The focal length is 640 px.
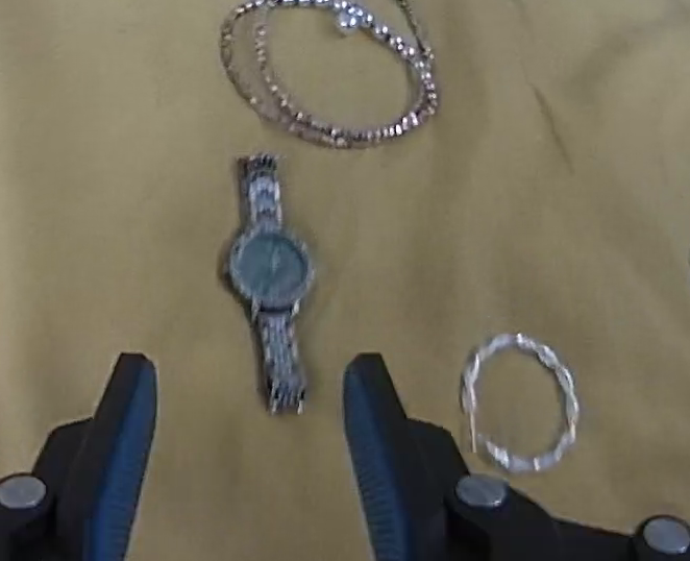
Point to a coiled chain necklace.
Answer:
(326, 70)

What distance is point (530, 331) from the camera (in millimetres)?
183

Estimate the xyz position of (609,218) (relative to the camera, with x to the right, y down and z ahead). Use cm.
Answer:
(9.2, -1.9, 20.9)

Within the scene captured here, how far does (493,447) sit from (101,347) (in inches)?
4.09

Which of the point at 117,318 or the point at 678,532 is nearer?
the point at 678,532

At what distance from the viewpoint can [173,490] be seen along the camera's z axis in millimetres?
137

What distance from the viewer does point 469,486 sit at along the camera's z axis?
8.5 cm

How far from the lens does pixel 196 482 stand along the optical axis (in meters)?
0.14

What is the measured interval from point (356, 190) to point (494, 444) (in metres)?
0.08

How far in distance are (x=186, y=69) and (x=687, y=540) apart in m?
0.18

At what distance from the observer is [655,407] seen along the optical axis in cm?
18.6

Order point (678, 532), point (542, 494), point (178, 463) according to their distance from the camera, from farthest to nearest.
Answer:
point (542, 494) > point (178, 463) > point (678, 532)

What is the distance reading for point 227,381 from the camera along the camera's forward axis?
0.500ft

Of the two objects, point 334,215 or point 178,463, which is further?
point 334,215

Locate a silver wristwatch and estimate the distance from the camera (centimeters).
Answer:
(270, 279), 16.7 centimeters

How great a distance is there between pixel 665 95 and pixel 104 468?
0.860ft

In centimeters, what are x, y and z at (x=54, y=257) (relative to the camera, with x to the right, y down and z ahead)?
(-7.2, -0.5, 14.9)

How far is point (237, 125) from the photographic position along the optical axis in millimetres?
183

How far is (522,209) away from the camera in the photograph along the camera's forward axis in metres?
0.20
